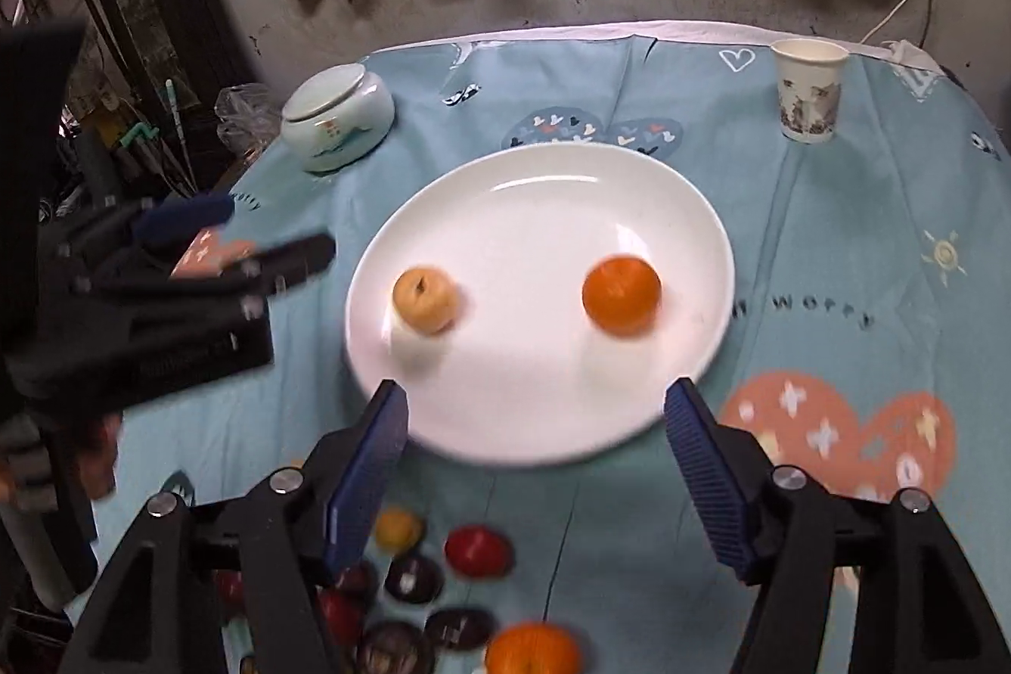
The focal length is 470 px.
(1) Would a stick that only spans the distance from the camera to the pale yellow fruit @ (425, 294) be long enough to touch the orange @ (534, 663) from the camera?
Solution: yes
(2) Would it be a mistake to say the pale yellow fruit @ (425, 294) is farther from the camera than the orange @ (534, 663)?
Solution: no
